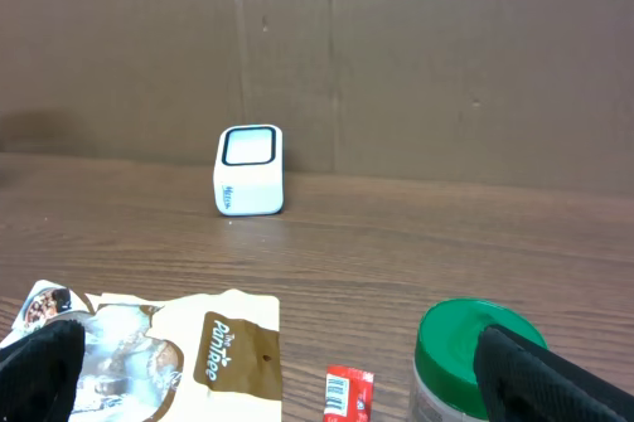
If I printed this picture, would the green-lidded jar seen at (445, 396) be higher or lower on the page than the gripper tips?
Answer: lower
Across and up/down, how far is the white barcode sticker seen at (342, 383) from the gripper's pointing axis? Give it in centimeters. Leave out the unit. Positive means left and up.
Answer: (-4.2, -17.2)
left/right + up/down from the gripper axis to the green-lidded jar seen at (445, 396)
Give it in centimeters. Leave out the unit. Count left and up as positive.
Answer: (-7.9, -9.9)
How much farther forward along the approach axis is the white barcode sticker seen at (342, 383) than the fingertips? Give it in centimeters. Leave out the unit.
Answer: 13.6
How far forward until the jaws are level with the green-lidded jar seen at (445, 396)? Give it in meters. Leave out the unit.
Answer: 0.067
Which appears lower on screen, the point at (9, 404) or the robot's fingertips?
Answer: the point at (9, 404)
